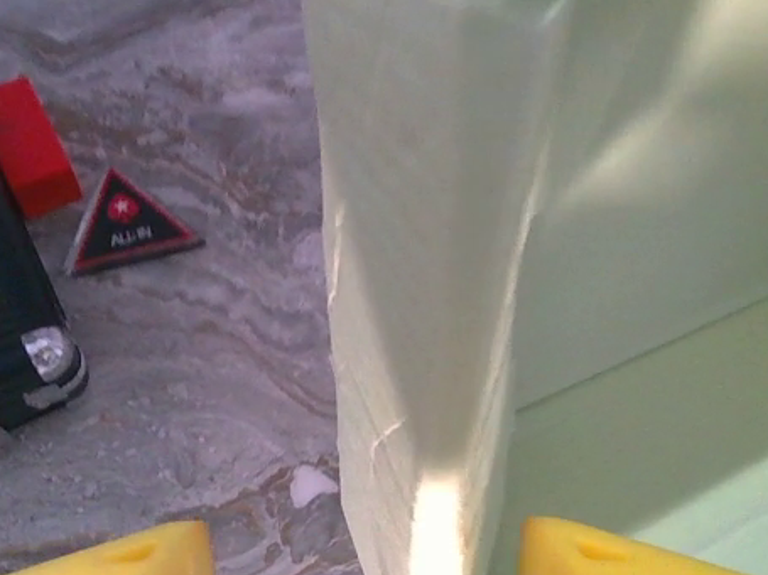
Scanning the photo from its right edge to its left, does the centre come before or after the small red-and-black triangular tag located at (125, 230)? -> Before
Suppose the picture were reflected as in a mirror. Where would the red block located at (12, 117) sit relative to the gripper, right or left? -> Right
